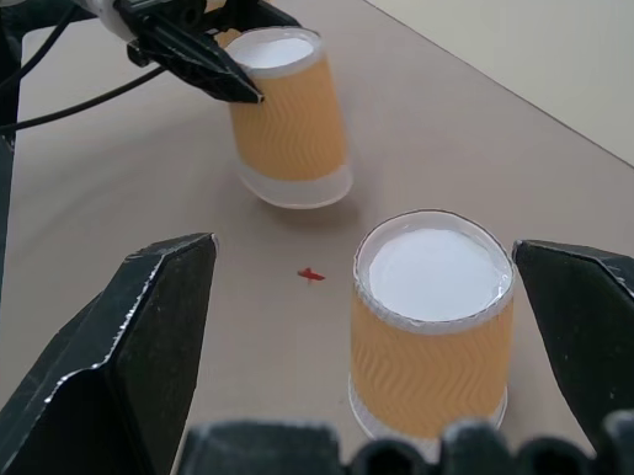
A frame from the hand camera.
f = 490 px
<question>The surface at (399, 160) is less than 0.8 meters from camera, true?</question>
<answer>yep</answer>
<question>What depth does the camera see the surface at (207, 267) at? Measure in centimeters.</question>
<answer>9.7 centimeters.</answer>
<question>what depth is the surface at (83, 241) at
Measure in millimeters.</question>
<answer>Around 318 millimeters.</answer>
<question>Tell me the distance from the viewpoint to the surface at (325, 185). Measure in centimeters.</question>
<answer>28.5 centimeters, roughly.</answer>
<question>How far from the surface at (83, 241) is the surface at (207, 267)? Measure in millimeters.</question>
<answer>Straight line: 256 millimeters.</answer>
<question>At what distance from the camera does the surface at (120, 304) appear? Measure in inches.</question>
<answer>2.6 inches or so.</answer>
